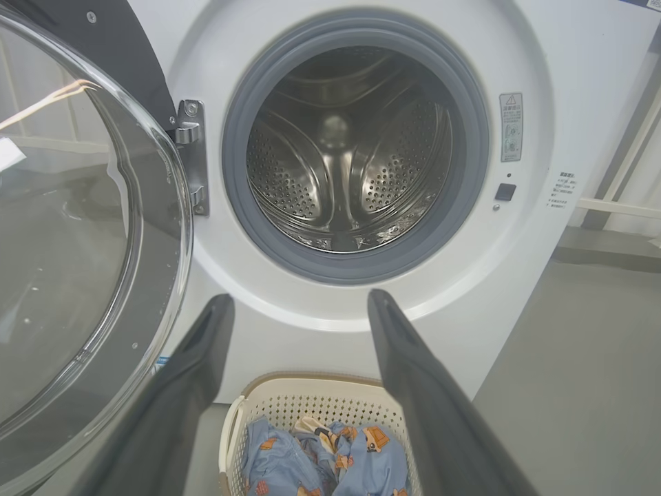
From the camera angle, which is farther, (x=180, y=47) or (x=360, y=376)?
(x=360, y=376)

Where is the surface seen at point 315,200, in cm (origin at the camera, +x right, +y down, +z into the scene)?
(-2.0, -6.5, 46.6)

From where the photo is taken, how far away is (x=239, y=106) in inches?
14.39

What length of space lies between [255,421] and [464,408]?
52.3 centimetres

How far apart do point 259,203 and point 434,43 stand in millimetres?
267

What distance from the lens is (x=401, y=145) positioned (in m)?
0.430

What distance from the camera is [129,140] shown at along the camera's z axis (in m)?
0.256

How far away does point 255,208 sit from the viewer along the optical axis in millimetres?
436

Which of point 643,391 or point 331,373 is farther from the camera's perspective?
point 643,391

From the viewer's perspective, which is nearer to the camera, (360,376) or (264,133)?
(264,133)

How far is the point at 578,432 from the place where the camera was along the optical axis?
2.217 feet

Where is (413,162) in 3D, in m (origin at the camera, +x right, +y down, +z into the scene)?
(0.105, -0.110, 0.441)

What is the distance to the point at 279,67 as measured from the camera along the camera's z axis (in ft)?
1.156

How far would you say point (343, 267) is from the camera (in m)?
0.505

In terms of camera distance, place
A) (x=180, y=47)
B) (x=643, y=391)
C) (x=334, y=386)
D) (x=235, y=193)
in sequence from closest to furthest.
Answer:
(x=180, y=47)
(x=235, y=193)
(x=334, y=386)
(x=643, y=391)

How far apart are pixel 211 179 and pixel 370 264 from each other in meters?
0.247

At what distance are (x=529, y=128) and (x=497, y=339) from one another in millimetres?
325

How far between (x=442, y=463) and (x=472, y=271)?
471 mm

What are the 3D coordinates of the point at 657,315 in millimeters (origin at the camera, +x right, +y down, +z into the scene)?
(1003, 208, 1073)

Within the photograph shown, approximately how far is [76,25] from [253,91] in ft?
0.571

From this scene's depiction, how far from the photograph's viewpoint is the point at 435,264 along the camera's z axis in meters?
0.501

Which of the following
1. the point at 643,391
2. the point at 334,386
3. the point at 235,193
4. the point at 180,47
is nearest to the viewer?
the point at 180,47

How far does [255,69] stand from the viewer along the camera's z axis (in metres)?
0.351
